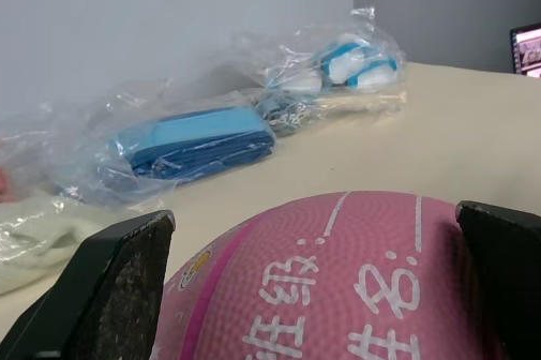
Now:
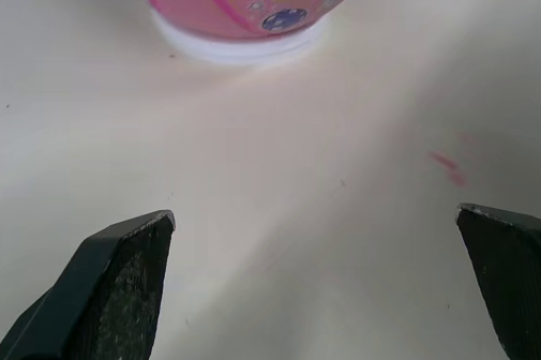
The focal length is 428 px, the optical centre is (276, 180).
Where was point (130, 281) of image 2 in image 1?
on the gripper
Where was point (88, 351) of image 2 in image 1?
on the gripper
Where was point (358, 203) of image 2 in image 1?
out of view
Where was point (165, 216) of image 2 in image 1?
on the gripper
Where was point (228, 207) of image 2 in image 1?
out of view
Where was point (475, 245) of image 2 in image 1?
on the gripper
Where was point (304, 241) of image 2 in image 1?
out of view
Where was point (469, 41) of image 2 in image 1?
out of view
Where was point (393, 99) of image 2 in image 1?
out of view
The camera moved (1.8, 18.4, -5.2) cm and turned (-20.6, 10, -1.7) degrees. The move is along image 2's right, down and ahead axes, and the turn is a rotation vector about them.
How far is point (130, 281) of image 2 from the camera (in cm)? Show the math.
In image 1: it moves with the camera, so can't triangulate
Depth by eye ≈ 7.4 cm
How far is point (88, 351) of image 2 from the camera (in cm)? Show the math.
In image 1: it moves with the camera, so can't triangulate
Depth by eye ≈ 5.9 cm
